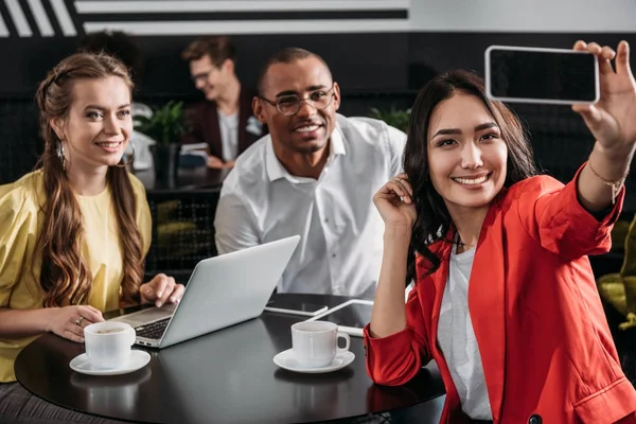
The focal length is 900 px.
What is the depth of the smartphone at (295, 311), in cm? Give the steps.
Edge pixels: (266, 305), (325, 311)
Real size across the line of sight ≈ 16.0 cm
Apparent size = √((325 − 266)² + (311 − 305)²) = 59 px
Depth = focal length × real size / apparent size = 900 × 16.0 / 59 = 244.1 cm
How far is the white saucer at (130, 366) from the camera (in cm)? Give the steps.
Edge pixels: (69, 366), (150, 360)
Real size across the line of sight ≈ 17.2 cm
Apparent size = √((150 − 69)² + (366 − 360)²) = 81 px
Depth = focal length × real size / apparent size = 900 × 17.2 / 81 = 191.1 cm
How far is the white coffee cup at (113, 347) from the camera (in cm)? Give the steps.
Edge pixels: (84, 339), (135, 339)
Real size across the line of sight ≈ 10.7 cm
Apparent size = 135 − 84 = 51 px
Depth = focal length × real size / apparent size = 900 × 10.7 / 51 = 188.8 cm
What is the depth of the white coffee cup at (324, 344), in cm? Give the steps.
Edge pixels: (291, 343), (350, 343)
Real size across the line of sight ≈ 12.1 cm
Apparent size = 350 − 291 = 59 px
Depth = focal length × real size / apparent size = 900 × 12.1 / 59 = 184.6 cm
